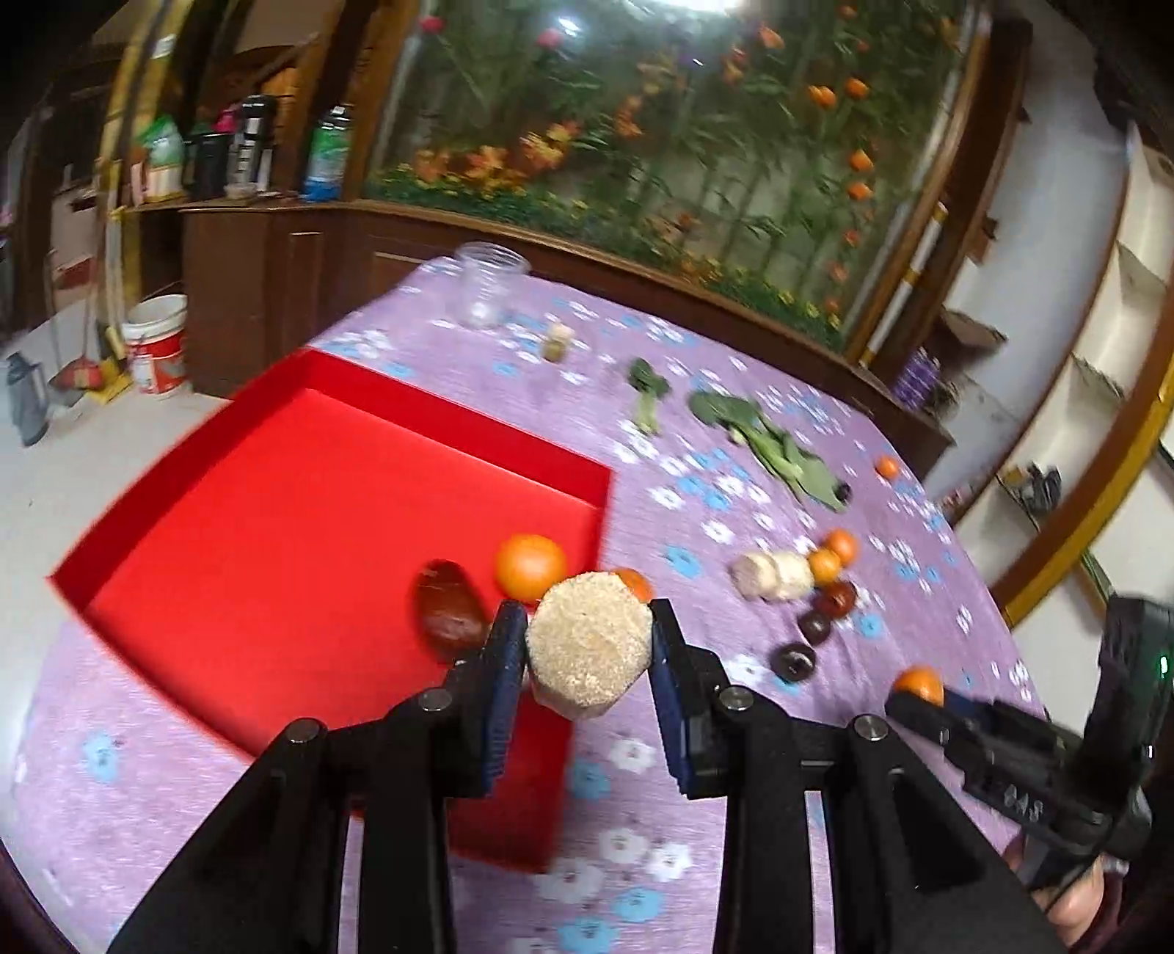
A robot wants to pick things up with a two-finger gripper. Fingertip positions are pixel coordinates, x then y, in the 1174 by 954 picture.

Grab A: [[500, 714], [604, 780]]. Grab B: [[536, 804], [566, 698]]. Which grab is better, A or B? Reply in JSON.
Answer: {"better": "A", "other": "finger_hits_object"}

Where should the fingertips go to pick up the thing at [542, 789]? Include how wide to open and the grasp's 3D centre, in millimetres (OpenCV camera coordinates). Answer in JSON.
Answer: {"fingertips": [[507, 782], [574, 823]], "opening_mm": 32, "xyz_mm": [-17, 120, 145]}

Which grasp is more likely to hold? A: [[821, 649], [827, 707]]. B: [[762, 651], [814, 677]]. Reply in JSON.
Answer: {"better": "B", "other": "misses"}

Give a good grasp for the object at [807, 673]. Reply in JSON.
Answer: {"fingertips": [[765, 636], [812, 698]]}

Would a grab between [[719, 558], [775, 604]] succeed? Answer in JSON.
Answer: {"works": false, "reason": "finger_hits_object"}

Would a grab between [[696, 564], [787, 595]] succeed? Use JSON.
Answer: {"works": false, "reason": "finger_hits_object"}

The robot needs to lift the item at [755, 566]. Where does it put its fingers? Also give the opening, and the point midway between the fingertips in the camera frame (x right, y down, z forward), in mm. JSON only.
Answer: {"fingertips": [[736, 553], [759, 611]], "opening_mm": 51, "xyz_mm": [110, 59, 289]}

